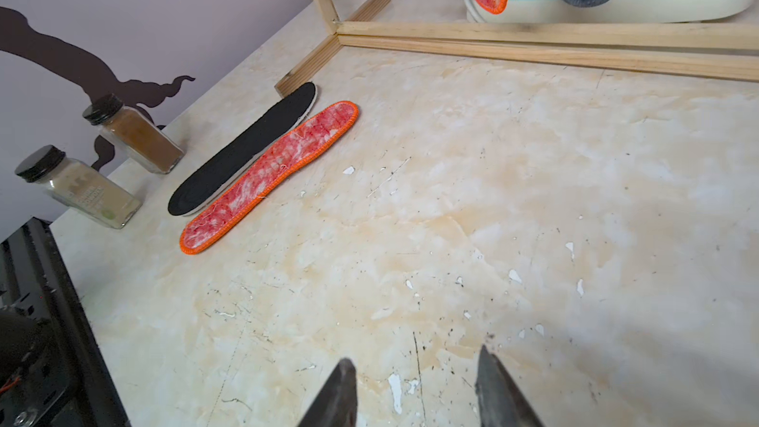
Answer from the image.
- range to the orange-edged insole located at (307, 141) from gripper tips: 34 centimeters
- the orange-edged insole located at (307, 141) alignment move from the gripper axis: left 13 centimeters, then down 4 centimeters
